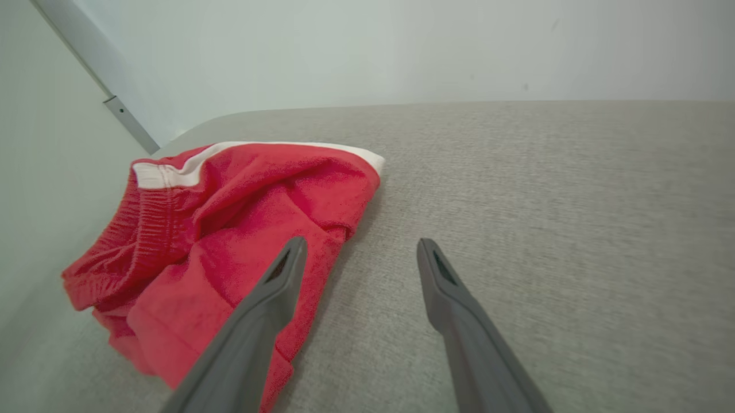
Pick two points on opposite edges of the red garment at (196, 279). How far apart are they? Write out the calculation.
Real span ≈ 12.3 cm
Edge pixels: (153, 373), (260, 143)
Span in pixels = √((260 - 153)² + (373 - 143)²) = 254 px
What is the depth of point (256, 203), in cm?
16.2
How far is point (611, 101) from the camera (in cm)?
23.3
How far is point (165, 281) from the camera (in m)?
0.134
